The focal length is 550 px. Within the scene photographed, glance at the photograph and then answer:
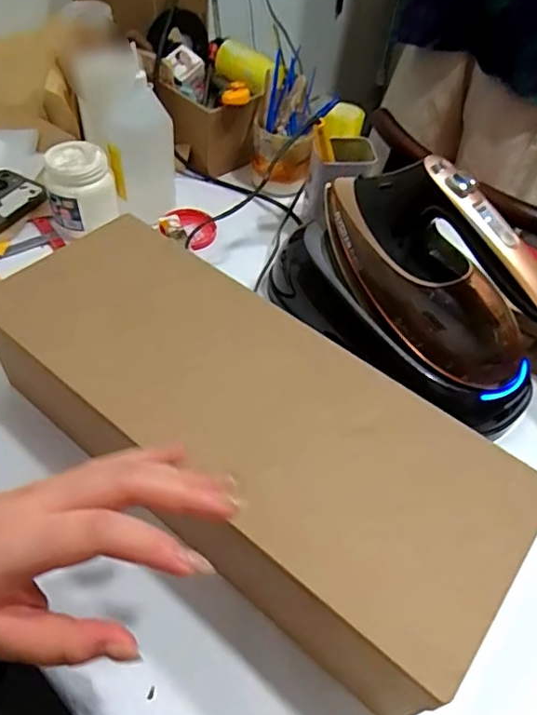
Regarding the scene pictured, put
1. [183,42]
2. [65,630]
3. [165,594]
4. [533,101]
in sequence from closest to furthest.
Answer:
[65,630], [165,594], [183,42], [533,101]

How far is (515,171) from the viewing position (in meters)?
1.194

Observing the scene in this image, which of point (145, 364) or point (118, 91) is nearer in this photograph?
point (145, 364)

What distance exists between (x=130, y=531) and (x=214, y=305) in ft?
0.869

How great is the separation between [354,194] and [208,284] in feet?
0.578

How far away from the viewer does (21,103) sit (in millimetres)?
830

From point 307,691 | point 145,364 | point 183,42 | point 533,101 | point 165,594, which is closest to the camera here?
point 307,691

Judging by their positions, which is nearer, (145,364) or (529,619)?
(529,619)

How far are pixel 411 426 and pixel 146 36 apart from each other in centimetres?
69.5

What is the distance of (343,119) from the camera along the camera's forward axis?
69.9 centimetres

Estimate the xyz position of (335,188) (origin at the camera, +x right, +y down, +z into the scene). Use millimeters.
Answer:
(66, -166, 541)

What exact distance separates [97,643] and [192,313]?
289 mm

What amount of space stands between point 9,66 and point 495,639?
851mm

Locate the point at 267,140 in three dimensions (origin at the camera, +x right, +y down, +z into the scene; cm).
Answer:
(-0.1, -28.5, 72.3)

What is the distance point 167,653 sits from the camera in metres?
0.390

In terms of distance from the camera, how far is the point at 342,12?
1.358m

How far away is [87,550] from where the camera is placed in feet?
0.771

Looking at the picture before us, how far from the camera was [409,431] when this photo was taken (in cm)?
39.3

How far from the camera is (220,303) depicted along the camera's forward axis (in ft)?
1.552

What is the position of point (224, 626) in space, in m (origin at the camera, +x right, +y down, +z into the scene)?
(-0.033, 0.200, 0.402)

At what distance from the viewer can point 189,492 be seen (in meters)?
0.257

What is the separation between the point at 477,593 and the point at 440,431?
11.2 cm

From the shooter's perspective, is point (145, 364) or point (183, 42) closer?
point (145, 364)
